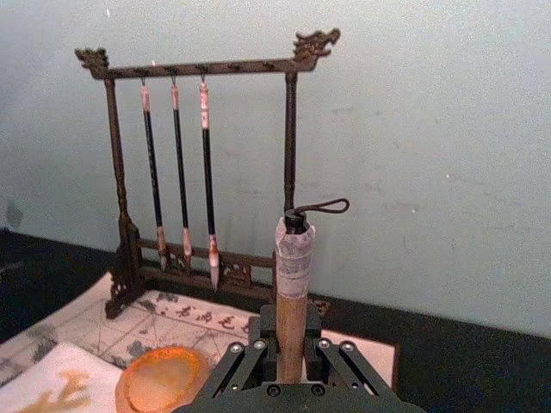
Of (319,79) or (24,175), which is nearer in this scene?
(319,79)

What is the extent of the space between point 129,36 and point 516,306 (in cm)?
70.2

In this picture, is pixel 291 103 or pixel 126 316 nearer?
pixel 291 103

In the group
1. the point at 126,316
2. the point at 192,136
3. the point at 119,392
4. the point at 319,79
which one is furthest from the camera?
the point at 192,136

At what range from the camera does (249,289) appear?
1.501 feet

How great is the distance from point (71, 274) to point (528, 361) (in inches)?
28.23

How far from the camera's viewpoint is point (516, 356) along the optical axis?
411mm

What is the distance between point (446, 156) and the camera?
1.402 feet

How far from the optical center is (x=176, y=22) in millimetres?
510

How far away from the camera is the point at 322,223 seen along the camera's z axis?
1.704ft

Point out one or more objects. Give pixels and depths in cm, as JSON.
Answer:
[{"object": "tan brush", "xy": [294, 266], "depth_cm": 12.1}, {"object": "inkstone", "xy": [163, 379], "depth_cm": 36.8}]

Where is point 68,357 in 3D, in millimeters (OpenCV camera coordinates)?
(-250, 184, 410)

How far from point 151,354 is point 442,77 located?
1.570 ft

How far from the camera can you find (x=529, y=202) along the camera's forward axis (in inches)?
16.12

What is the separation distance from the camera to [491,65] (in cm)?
38.3

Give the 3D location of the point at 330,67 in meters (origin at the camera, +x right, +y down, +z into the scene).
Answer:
(0.075, -0.185, 0.447)

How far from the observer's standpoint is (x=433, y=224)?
45.8 cm

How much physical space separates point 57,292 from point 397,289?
1.801 ft
